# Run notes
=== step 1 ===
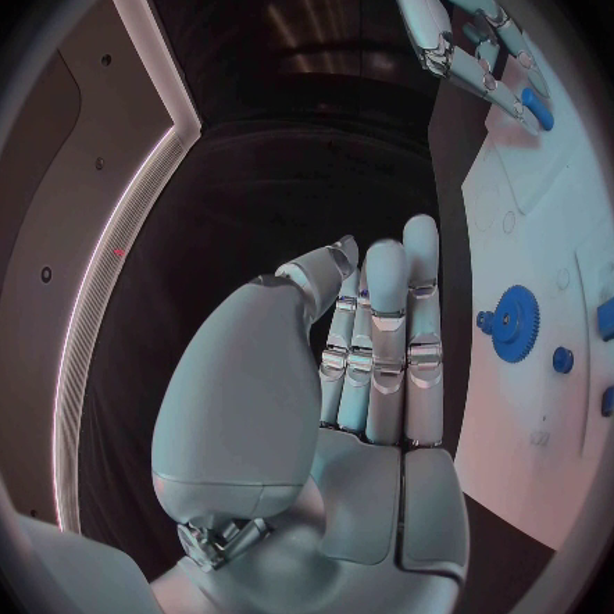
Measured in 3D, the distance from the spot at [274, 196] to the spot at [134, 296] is 90.0 cm.
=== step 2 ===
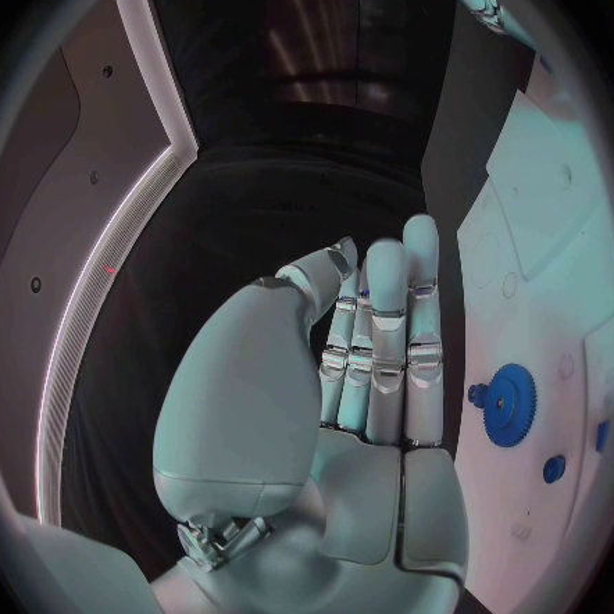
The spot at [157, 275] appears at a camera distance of 82.0 cm.
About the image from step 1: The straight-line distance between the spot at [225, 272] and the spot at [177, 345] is 31.9 cm.
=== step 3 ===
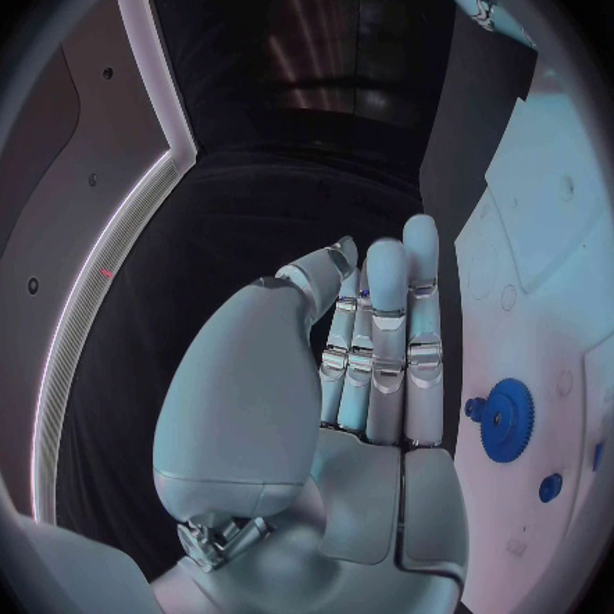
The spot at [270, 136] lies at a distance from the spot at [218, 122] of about 43.0 cm.
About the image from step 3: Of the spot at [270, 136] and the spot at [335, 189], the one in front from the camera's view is the spot at [335, 189].
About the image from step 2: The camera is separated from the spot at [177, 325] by 68.8 cm.
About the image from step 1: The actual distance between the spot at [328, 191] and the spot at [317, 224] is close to 15.4 cm.
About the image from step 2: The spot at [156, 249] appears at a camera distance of 91.0 cm.
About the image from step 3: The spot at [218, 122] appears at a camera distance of 104.8 cm.
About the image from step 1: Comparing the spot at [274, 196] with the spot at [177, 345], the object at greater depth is the spot at [274, 196].
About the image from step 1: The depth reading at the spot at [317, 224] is 70.9 cm.
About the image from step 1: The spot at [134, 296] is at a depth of 81.0 cm.
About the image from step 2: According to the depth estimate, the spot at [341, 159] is 93.7 cm from the camera.
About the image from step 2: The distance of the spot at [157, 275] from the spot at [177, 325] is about 34.2 cm.
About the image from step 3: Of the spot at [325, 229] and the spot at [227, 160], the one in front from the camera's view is the spot at [325, 229].
